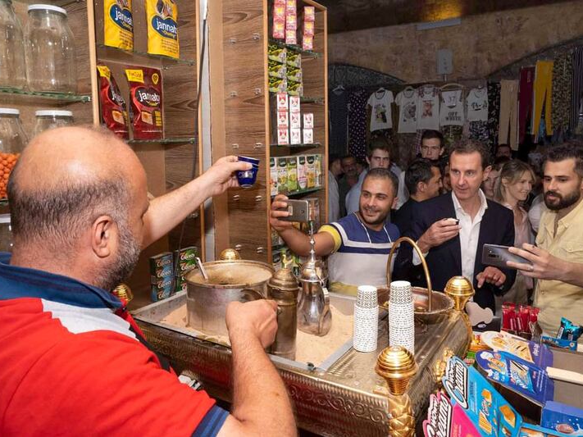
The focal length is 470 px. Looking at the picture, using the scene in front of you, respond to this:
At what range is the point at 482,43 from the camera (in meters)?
6.96

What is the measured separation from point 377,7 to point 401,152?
87.7 inches

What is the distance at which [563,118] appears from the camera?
20.7 feet

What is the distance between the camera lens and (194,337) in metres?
1.48

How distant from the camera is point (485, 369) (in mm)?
1440

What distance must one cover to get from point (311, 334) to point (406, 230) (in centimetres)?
181

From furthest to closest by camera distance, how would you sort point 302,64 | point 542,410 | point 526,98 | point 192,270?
point 526,98
point 302,64
point 192,270
point 542,410

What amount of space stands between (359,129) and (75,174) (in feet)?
22.9

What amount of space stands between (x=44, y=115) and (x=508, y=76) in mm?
6641

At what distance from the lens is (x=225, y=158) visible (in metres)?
2.14

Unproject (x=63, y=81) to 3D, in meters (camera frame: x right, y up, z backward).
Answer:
(-0.95, 0.57, -2.00)

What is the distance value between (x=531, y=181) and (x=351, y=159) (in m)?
2.78

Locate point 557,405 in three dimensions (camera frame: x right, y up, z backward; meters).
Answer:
(0.76, -0.54, -1.34)

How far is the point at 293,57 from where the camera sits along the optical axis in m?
3.35

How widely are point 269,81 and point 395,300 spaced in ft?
6.94

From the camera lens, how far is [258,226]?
2.99 m

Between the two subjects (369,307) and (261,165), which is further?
(261,165)

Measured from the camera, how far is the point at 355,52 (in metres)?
7.93

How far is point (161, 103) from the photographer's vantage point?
2.64 metres

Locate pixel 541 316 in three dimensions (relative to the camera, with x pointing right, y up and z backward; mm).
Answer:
(1311, -511, -2454)

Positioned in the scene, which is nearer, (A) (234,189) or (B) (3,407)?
(B) (3,407)

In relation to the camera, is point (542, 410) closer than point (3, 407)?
No

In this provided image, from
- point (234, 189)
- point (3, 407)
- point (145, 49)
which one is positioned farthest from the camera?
point (234, 189)
